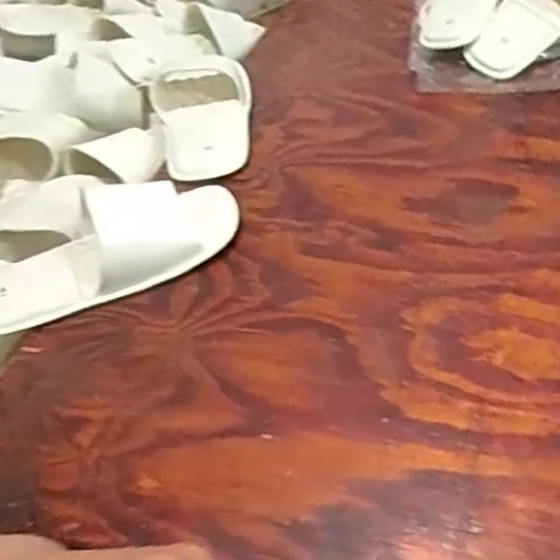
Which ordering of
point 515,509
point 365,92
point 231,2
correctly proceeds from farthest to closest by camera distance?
point 231,2
point 365,92
point 515,509

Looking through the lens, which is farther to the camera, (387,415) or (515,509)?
(387,415)

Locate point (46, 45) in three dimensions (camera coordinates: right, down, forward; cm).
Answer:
(-29.4, -30.9, 93.8)

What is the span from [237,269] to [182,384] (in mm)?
115

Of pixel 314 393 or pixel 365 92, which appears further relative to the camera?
pixel 365 92

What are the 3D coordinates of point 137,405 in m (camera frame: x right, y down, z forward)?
(-0.097, 0.092, 0.479)

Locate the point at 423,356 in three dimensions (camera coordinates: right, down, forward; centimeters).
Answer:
(10.7, 5.7, 44.7)

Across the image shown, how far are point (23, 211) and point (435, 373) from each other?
439mm

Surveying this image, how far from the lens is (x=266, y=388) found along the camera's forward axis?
46.1 cm

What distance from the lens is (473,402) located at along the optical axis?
1.348 feet

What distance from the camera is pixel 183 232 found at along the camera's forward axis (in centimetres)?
55.4

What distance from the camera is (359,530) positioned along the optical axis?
370 mm

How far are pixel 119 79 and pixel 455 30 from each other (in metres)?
0.393

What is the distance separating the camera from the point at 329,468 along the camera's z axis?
408mm

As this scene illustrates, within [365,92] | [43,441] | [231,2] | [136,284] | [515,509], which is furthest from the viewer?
[231,2]

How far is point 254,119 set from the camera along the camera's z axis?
70.5 centimetres

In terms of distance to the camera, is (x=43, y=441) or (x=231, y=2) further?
(x=231, y=2)

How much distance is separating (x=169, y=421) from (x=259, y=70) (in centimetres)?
48.9

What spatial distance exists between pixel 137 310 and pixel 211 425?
0.456 feet

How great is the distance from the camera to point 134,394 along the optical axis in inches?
19.19

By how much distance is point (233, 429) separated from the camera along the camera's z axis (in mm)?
444

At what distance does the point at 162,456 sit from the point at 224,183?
0.292 metres

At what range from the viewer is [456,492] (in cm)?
37.3
